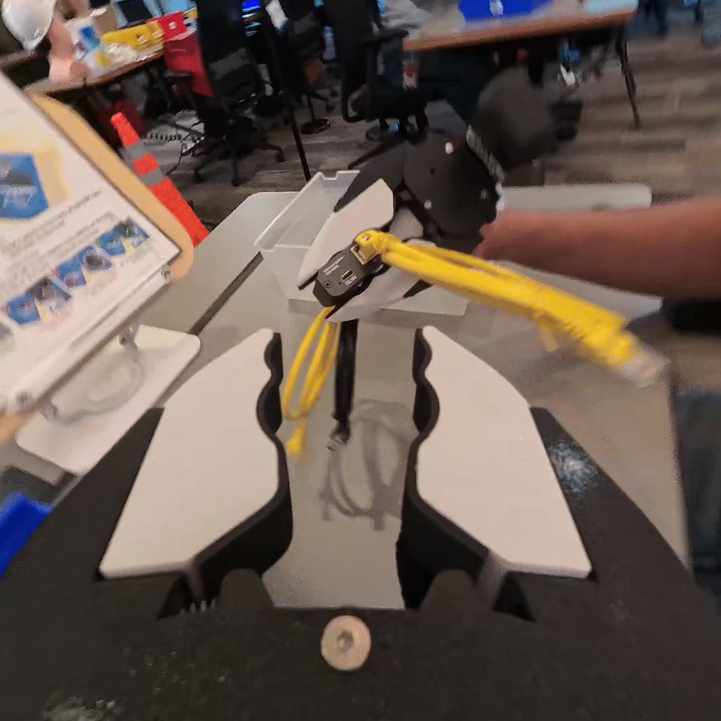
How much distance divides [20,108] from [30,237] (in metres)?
0.14

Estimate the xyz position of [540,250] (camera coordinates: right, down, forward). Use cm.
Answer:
(16.8, -10.3, 38.1)

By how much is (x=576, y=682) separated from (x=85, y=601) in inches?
2.51

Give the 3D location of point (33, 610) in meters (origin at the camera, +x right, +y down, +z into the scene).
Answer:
(-0.045, 0.034, 0.055)

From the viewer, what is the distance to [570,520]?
0.223 feet

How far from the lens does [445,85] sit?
6.291ft

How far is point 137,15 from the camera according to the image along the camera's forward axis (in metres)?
4.64

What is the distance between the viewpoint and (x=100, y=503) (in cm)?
6.9

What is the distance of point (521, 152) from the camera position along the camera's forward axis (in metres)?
0.21

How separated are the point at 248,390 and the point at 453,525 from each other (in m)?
0.06

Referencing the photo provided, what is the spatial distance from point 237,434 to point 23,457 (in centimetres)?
58.0

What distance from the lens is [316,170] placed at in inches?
106.62

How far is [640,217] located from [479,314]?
0.19 meters

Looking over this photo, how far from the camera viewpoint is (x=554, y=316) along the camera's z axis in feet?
0.54

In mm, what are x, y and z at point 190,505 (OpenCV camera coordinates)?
(-29, 25, 69)

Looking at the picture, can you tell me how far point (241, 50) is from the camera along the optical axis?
8.349ft

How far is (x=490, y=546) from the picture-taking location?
0.210 ft

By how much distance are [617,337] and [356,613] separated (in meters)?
0.15
